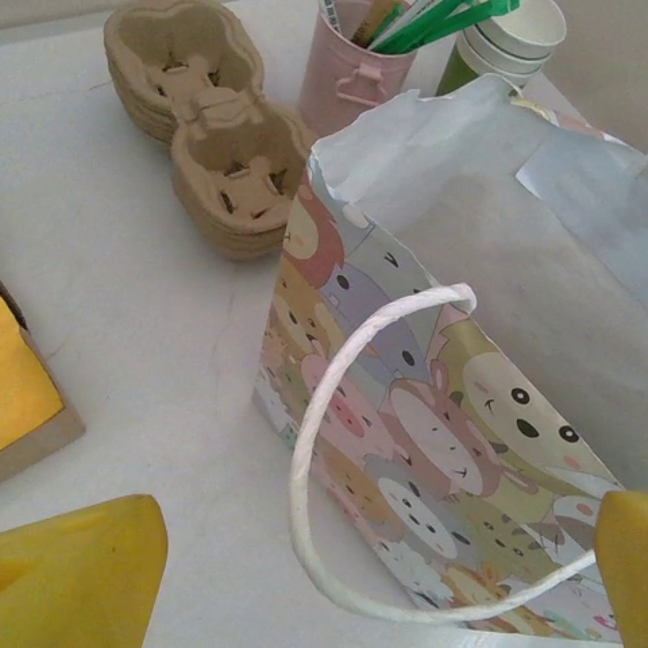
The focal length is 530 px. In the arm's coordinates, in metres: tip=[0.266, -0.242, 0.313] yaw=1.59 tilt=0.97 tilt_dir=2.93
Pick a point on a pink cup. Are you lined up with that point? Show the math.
Pink cup: pixel (350, 80)
Going straight down, the gripper lands at: (241, 579)
Error right in the image ~ 0.042 m
Error up in the image ~ 0.373 m
Image right, in the arm's axes = (cos(yaw), sin(yaw)) = (cos(1.59), sin(1.59)) = (-0.019, 1.000)
Image up, in the arm's axes = (-sin(yaw), cos(yaw)) = (-1.000, -0.019)
Move = error right * image right + error up * image up = 0.042 * (-0.019, 1.000) + 0.373 * (-1.000, -0.019) = (-0.374, 0.035) m
New position = tip + move = (0.266, -0.242) + (-0.374, 0.035) = (-0.108, -0.207) m
Distance to move = sqrt((-0.374)**2 + 0.035**2) = 0.376 m
Lined up (within 0.02 m)? 0.376 >= 0.02, so no
